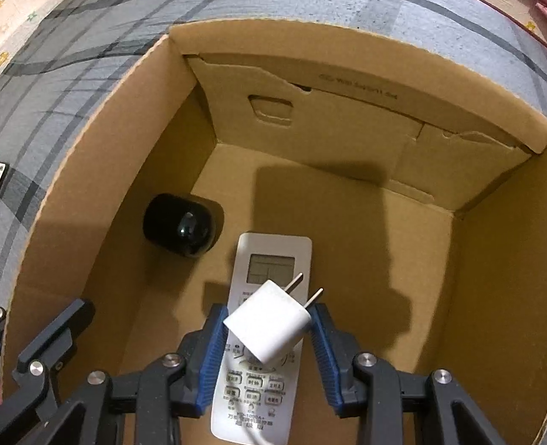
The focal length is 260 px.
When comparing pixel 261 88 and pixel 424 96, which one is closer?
pixel 424 96

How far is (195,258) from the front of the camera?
0.178 metres

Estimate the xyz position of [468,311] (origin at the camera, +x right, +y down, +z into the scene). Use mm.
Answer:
(119, 51, 119)

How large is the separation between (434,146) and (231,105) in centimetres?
13.1

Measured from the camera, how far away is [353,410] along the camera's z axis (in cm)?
6.2

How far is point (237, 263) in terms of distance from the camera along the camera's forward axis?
0.527 ft

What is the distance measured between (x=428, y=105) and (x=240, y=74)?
0.339 feet

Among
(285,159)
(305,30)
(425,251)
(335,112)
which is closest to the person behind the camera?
(305,30)

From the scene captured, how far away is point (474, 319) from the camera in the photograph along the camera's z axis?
0.357 feet

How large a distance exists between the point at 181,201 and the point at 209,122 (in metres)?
0.070

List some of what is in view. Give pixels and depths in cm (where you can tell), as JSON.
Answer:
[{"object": "open cardboard box", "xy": [520, 289]}, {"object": "white remote control", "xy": [262, 373], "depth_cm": 12.7}, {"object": "white plug adapter", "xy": [268, 328], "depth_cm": 10.1}]

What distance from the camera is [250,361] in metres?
0.131

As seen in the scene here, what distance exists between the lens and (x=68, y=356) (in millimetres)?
82

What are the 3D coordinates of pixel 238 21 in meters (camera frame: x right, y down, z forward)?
(-0.017, -0.101, 0.101)

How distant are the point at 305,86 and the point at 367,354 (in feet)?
0.436

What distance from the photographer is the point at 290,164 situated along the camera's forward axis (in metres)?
0.196

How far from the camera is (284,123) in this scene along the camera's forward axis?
164 millimetres

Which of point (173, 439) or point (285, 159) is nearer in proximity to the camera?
point (173, 439)
